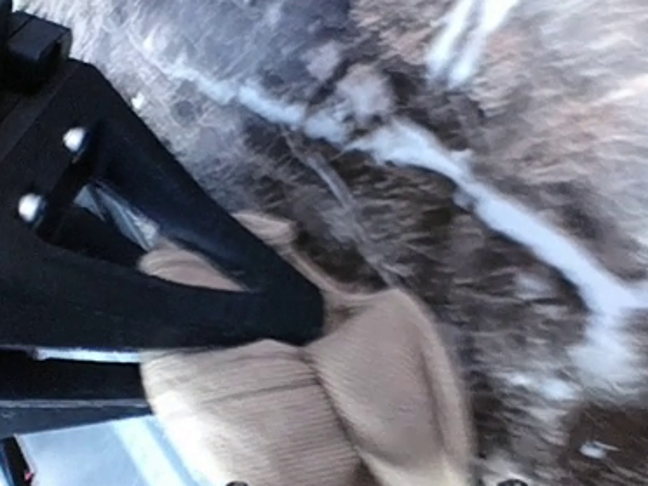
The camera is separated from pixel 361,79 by 4.5 inches.
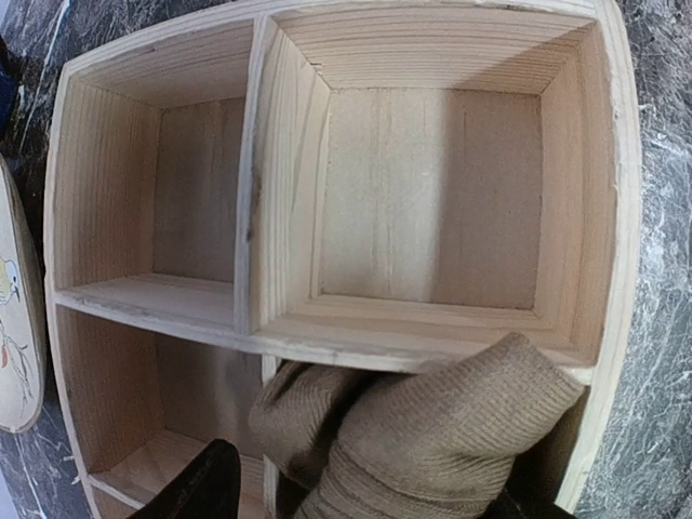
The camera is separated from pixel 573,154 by 3.0 inches.
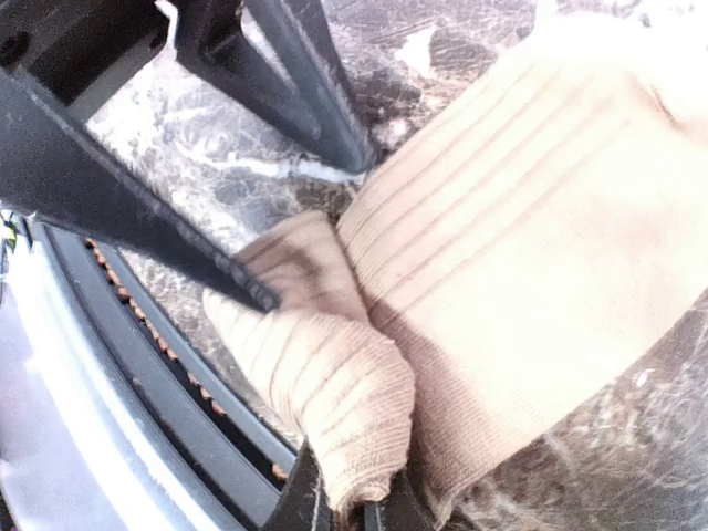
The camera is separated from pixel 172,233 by 2.4 inches.
